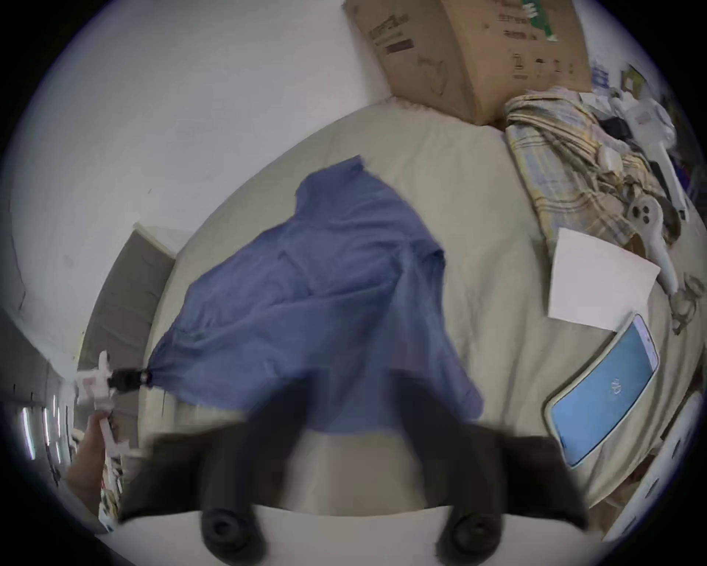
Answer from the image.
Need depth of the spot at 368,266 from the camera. I'd say 21 centimeters.
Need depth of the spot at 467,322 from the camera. I'd say 17 centimeters.
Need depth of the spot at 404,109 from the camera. I'd say 48 centimeters.
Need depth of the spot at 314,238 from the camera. I'd say 31 centimeters.
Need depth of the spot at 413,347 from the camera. I'd say 15 centimeters.
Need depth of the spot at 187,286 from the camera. I'd say 57 centimeters.
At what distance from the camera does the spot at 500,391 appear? About 13 centimeters from the camera.
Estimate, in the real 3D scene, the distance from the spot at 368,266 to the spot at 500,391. Somewhere around 17 centimeters.
